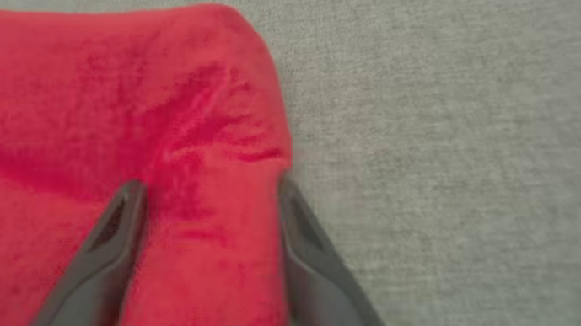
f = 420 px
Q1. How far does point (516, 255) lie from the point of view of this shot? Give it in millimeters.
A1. Roughly 87 millimeters

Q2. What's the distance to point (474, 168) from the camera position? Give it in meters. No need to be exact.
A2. Roughly 0.10 meters

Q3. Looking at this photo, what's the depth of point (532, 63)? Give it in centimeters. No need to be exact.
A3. Roughly 11 centimeters

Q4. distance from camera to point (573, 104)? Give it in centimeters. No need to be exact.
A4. Roughly 10 centimeters

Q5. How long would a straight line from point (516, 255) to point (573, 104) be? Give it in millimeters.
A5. Roughly 41 millimeters

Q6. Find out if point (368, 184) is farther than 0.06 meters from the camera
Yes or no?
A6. Yes

